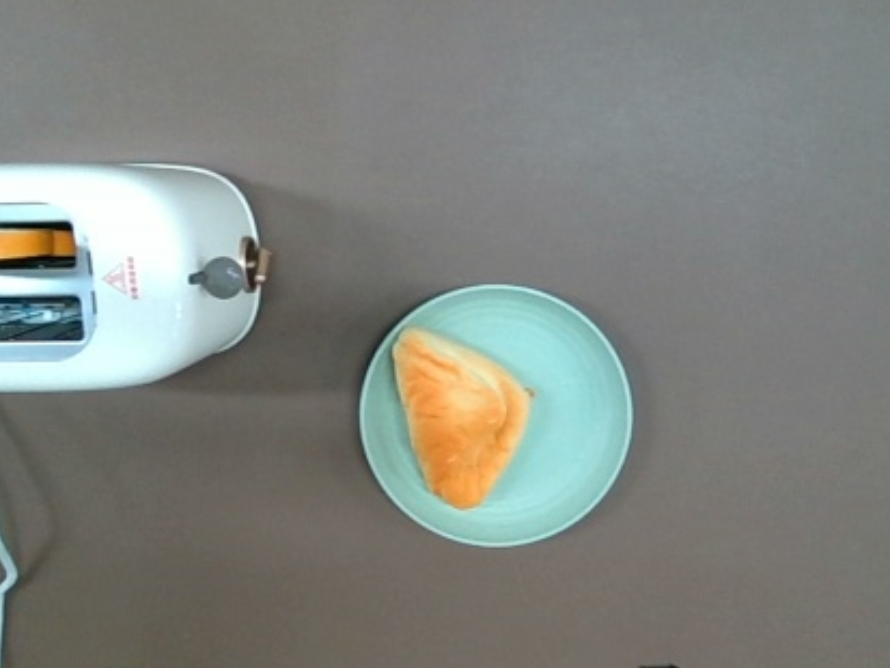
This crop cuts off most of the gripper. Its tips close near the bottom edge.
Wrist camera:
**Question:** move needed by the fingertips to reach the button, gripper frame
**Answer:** 12.8 cm left / 6.9 cm up / 33.7 cm forward.

